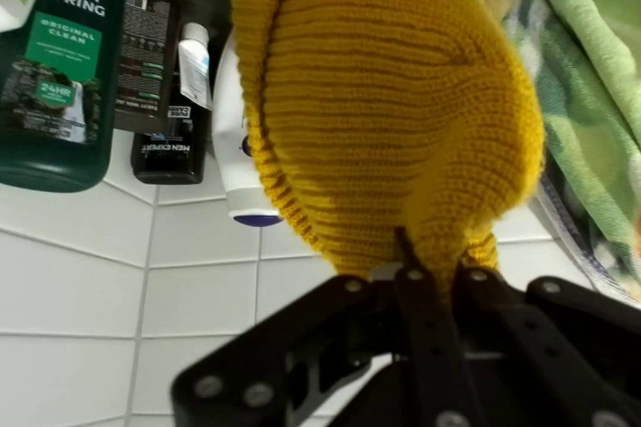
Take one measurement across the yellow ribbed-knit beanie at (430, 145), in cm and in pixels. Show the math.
Real size ≈ 10.4 cm
Edge pixels: (250, 145), (542, 145)
Size in pixels = 542 - 250 = 292 px
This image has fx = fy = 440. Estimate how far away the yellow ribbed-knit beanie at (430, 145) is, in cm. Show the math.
Distance = focal length · real size / size in pixels = 440 · 10.4 / 292 = 15.7 cm
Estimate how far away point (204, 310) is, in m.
0.441
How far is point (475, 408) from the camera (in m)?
0.071
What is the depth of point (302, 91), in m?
0.158
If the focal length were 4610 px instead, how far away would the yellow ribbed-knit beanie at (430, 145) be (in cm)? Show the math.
Distance = focal length · real size / size in pixels = 4610 · 10.4 / 292 = 164.2 cm
